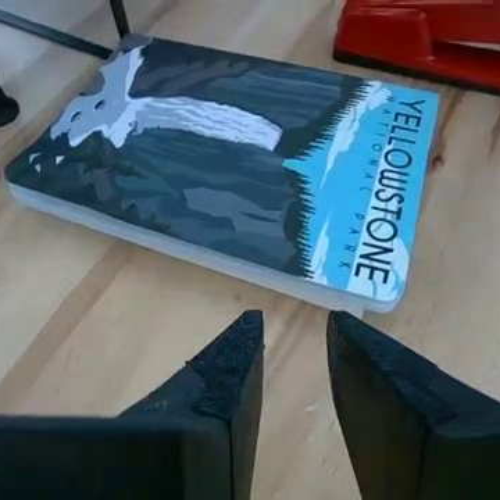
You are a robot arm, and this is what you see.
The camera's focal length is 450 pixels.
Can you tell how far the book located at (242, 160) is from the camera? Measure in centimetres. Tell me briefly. Somewhere near 25.0 cm.
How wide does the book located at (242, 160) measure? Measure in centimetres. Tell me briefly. Looks like 21.2 cm.
